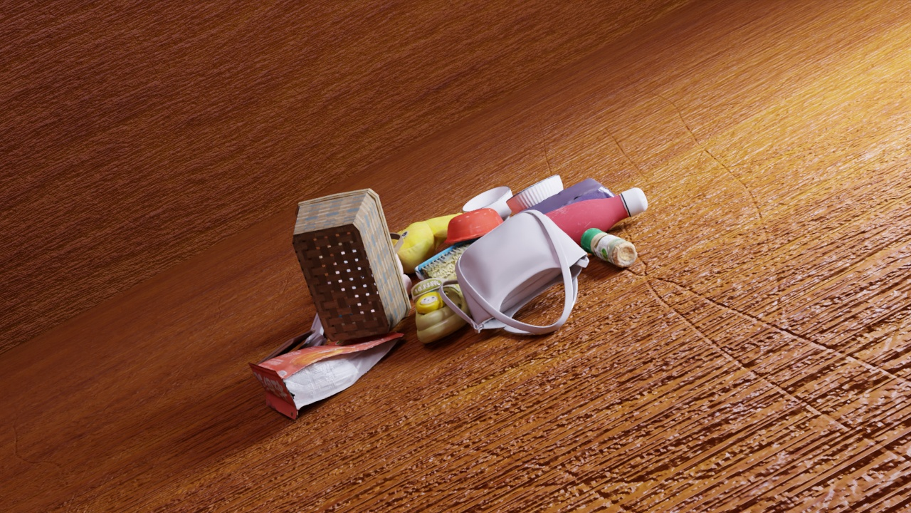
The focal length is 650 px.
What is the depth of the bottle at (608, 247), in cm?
100.1
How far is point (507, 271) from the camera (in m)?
0.922
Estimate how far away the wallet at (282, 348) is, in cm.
118.1
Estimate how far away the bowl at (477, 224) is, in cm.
127.4
